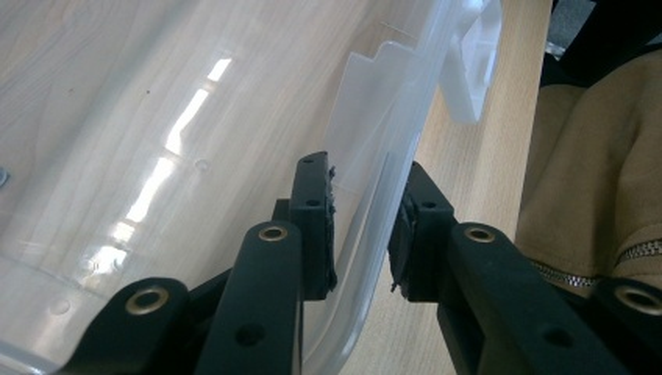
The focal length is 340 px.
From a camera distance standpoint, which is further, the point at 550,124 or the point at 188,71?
the point at 550,124

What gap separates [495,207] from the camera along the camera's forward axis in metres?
0.194

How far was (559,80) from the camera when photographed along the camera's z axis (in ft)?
1.099

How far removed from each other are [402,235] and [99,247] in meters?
0.140

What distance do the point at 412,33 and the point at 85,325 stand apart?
0.244 m

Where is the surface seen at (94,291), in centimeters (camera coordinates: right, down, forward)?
(-10.3, 4.5, 14.6)

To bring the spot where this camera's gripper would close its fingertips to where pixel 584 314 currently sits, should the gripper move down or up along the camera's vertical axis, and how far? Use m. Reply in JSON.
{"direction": "down", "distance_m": 0.022}

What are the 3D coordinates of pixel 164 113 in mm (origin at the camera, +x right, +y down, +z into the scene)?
(-88, -40, 179)

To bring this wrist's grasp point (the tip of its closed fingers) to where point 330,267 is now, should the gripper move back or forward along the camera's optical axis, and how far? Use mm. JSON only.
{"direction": "back", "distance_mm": 27}

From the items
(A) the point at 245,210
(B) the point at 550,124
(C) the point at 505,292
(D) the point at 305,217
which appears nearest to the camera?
(C) the point at 505,292

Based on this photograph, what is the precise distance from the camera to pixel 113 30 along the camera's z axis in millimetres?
192

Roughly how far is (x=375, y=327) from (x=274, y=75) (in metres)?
0.148

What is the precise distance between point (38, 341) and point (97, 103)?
0.370 feet

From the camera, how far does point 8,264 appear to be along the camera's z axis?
0.145 meters

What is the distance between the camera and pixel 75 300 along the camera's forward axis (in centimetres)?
14.4

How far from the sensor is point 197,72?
19.1 centimetres

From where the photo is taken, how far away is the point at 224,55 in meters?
0.198

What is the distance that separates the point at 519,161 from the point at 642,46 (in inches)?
11.46

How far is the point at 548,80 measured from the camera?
328 millimetres

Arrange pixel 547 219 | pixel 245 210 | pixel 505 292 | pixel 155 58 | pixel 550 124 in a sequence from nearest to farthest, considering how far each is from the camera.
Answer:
pixel 505 292
pixel 245 210
pixel 155 58
pixel 547 219
pixel 550 124

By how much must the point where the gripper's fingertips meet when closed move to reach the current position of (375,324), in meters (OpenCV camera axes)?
(0.011, 0.063, 0.049)

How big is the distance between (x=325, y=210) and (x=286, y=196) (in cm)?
9.4

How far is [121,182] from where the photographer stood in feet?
0.536

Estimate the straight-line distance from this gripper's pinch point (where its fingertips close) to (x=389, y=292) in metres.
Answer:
0.077

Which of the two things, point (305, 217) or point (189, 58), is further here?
point (189, 58)

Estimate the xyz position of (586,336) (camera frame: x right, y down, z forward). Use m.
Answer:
(0.037, 0.022, 0.049)

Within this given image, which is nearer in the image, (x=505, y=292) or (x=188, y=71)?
(x=505, y=292)
